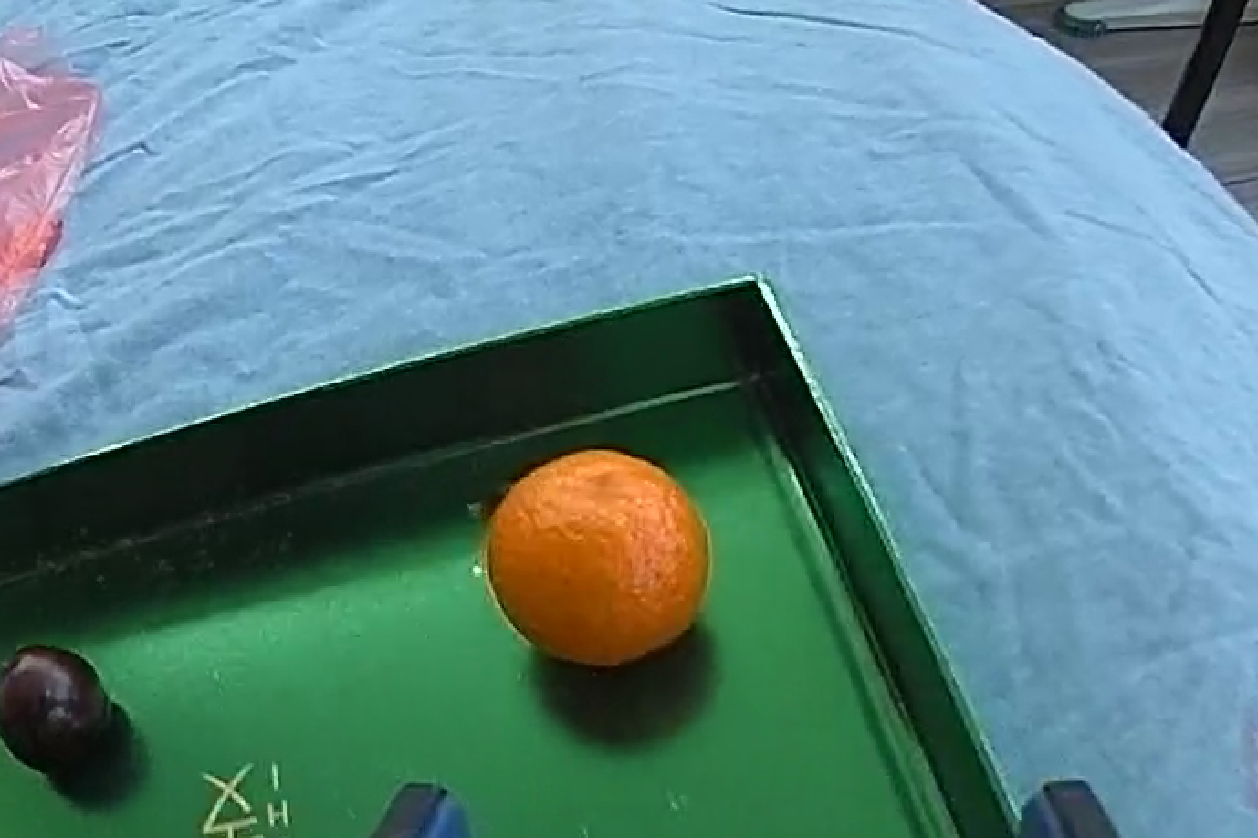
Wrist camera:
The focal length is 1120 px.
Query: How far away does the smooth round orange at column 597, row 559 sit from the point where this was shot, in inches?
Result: 8.5 inches.
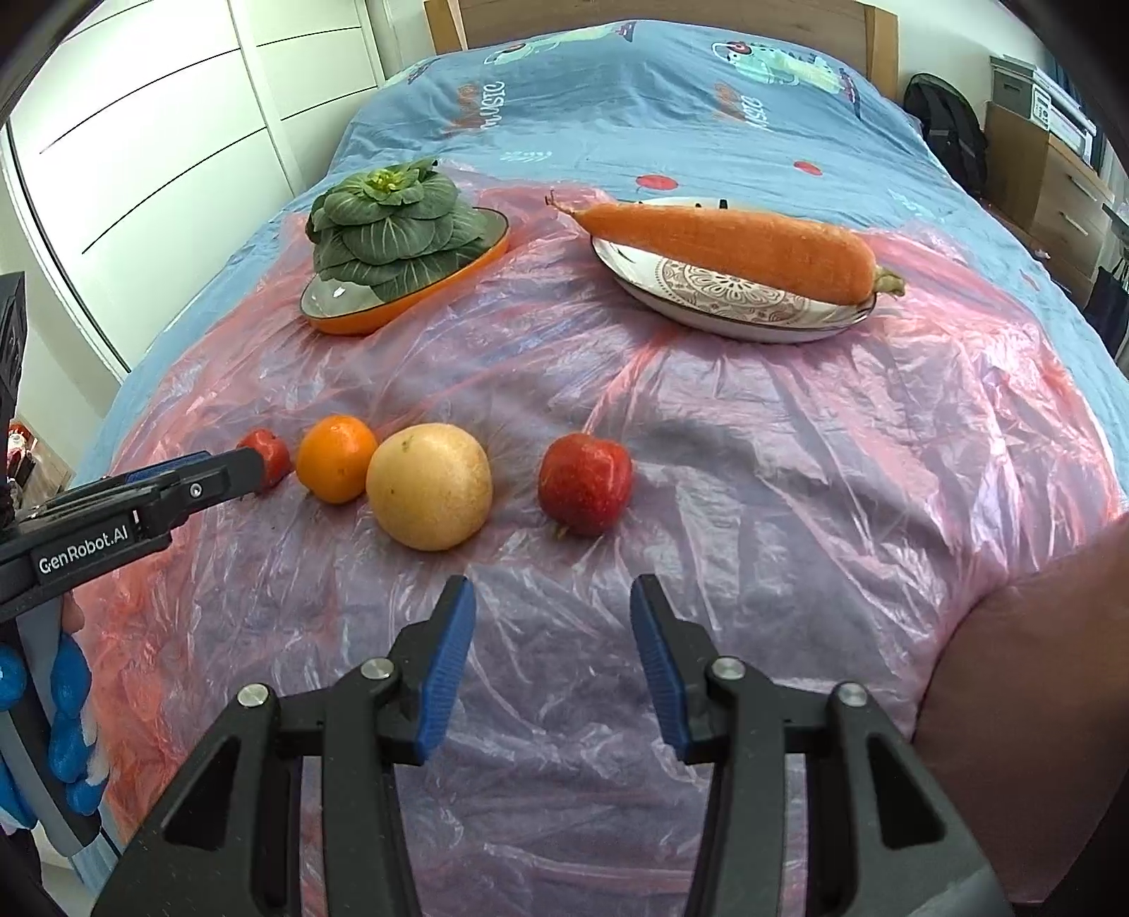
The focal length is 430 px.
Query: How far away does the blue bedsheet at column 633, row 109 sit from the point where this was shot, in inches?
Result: 22.2 inches.
